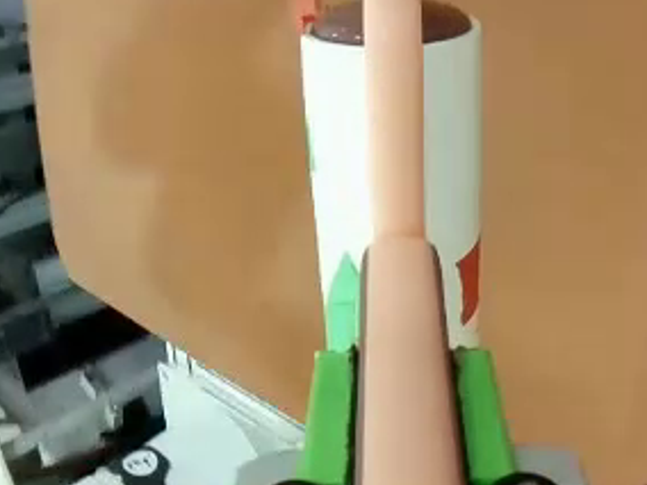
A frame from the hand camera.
(1) Which is nearer to us in this shot, pixel column 89, row 231 or pixel column 1, row 228? Reply in plain English.
Solution: Depth-wise, of pixel column 89, row 231 and pixel column 1, row 228, the nearer is pixel column 89, row 231.
(2) Distance from camera to pixel column 85, row 424: does it exceed 2.9m? Yes or no?
Solution: No
(3) What's the camera depth reading for pixel column 133, row 406? Reply in plain English.
Solution: In this image, the depth of pixel column 133, row 406 is roughly 2.40m.
(4) Tell me the distance from the camera to pixel column 14, row 171. Reply in plain English.
Solution: The z-distance from the camera to pixel column 14, row 171 is 2.04m.
